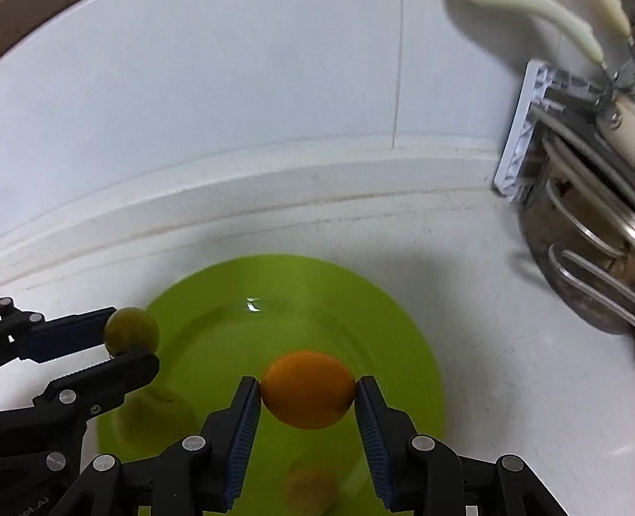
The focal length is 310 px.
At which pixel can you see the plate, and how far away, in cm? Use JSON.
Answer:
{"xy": [353, 306], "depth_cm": 20.3}

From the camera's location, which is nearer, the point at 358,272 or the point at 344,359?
the point at 344,359

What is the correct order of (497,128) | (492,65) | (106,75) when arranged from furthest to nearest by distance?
(497,128)
(492,65)
(106,75)

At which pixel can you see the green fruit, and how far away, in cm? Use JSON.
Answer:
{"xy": [132, 329], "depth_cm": 11.7}

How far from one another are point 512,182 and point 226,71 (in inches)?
11.61

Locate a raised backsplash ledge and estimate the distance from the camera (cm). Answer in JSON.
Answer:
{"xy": [252, 186], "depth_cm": 27.6}

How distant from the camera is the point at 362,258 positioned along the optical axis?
252 mm

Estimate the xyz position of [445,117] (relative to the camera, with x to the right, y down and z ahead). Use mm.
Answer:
(124, -140, 264)

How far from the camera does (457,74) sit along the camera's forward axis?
229 millimetres

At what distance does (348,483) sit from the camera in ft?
0.44

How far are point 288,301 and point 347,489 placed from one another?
0.13m

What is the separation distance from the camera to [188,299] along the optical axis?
21.0cm

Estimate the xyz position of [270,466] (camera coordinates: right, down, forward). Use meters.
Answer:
(-0.026, 0.116, 0.145)

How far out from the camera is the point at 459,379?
0.18m

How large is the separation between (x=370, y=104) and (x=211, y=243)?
0.625ft

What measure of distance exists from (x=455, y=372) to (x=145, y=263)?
0.28 meters

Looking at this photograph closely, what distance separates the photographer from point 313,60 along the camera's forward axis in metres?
0.21

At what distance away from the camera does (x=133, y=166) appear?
0.24 metres

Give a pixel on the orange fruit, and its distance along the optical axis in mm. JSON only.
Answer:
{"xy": [307, 390], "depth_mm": 101}

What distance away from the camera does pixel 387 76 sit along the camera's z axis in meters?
0.23

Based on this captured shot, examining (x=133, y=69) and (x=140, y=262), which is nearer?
(x=133, y=69)
